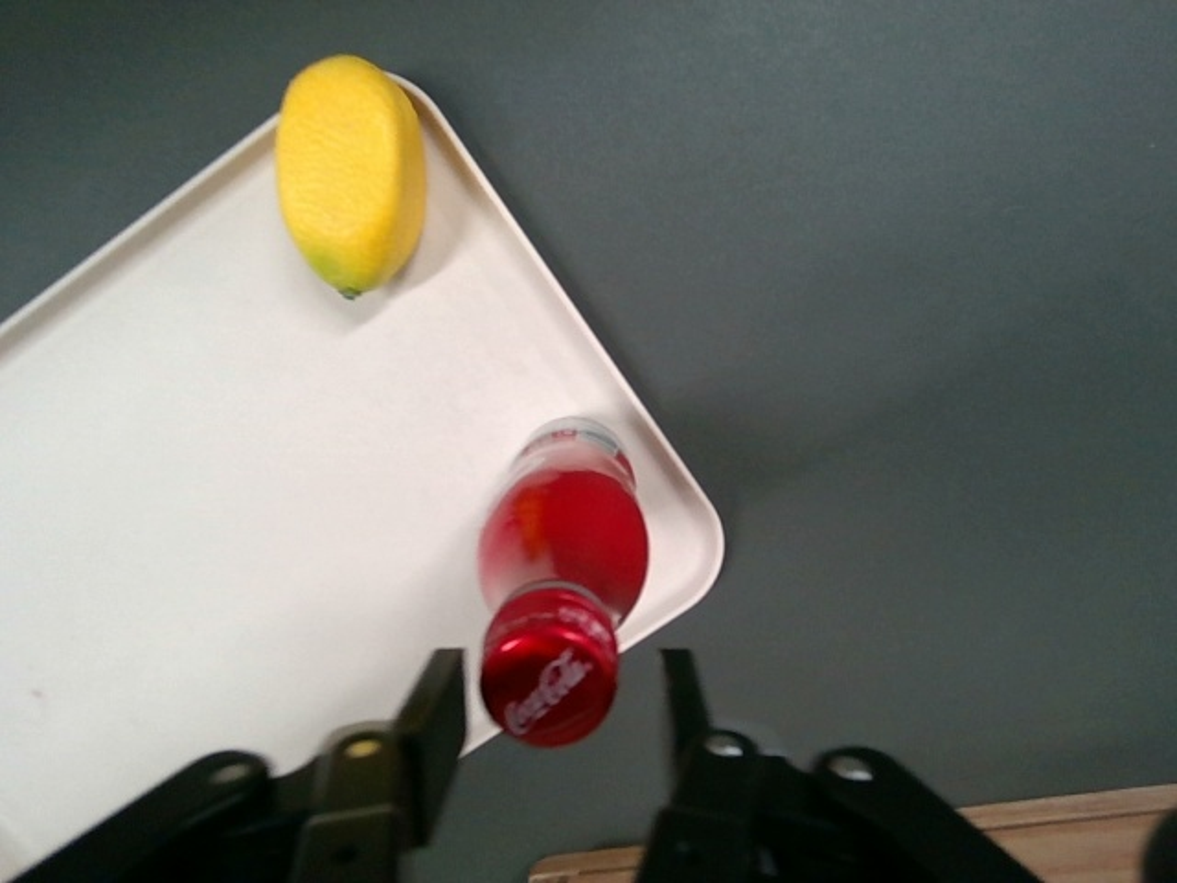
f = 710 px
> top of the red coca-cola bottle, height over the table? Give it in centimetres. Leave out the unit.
18.4
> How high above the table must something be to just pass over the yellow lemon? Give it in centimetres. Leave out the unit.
4.9
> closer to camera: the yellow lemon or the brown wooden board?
yellow lemon
